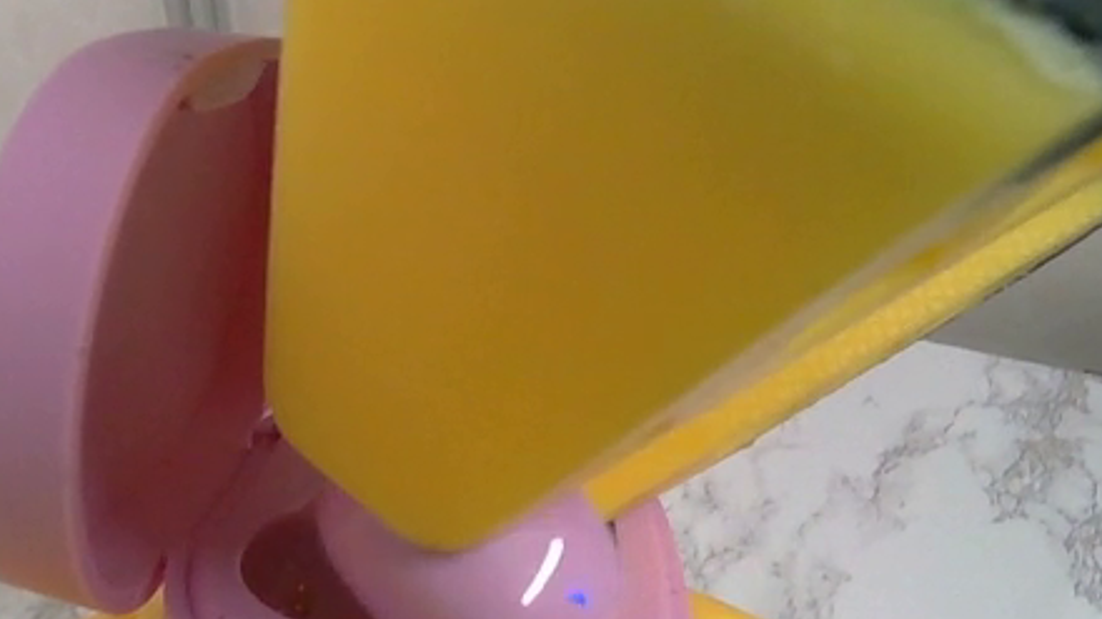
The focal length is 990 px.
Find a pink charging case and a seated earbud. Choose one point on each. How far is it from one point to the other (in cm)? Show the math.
Pink charging case: at (191, 504), depth ≈ 7.6 cm
Seated earbud: at (504, 617), depth ≈ 5.7 cm
Difference in the image plane ≈ 2.3 cm
Depth difference = 7.6 - 5.7 = 1.9 cm
Distance = √(difference in the image plane² + depth difference²) = √(2.3² + 1.9²) = 3.0 cm
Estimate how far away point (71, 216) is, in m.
0.05
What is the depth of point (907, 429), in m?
0.53
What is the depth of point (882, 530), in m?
0.47
